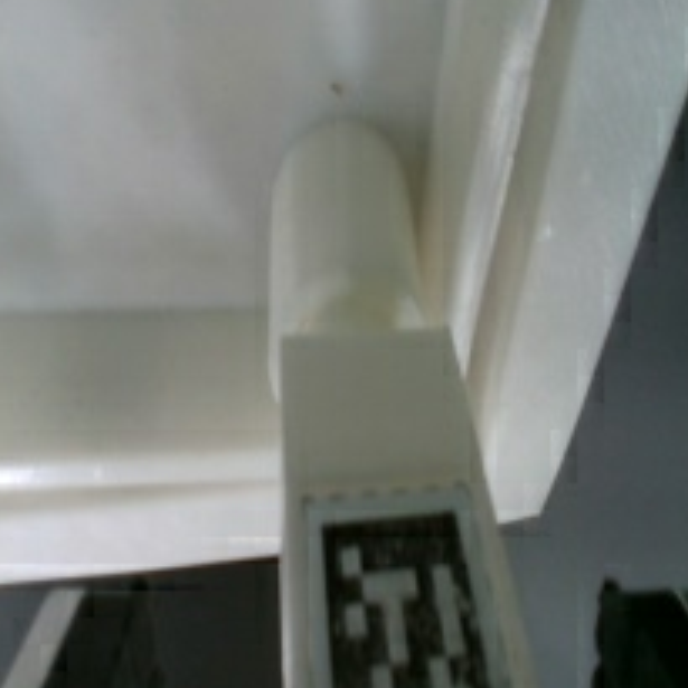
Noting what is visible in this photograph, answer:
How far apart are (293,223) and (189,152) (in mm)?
26

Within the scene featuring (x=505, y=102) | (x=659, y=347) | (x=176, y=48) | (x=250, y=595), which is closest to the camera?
(x=505, y=102)

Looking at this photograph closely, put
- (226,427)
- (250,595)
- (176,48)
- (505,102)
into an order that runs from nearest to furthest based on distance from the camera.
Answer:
(505,102) < (176,48) < (226,427) < (250,595)

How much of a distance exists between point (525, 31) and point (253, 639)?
0.679ft

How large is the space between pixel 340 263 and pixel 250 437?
3.9 centimetres

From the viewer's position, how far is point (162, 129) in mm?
118

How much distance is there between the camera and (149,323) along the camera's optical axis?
14.3 centimetres

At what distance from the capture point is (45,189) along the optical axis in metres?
0.12

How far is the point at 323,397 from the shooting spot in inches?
3.65

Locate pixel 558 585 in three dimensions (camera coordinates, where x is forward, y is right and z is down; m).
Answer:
(0.238, 0.096, 0.061)

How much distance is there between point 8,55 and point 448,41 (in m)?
0.09

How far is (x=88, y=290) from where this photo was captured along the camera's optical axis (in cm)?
13.9

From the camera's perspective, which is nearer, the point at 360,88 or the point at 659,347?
the point at 360,88

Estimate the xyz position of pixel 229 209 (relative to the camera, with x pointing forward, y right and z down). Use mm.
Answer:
(129, -28, -18)

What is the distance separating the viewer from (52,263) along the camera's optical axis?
13.4cm

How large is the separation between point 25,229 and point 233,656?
16.3 centimetres

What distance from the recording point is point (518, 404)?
12.4 centimetres

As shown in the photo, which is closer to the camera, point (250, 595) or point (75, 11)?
point (75, 11)

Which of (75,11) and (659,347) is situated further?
(659,347)

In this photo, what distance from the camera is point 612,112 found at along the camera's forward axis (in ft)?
0.29

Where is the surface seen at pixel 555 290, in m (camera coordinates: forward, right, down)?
(0.108, 0.043, -0.006)

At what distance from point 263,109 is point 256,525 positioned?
0.06 metres

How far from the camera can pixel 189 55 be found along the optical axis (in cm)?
11.0
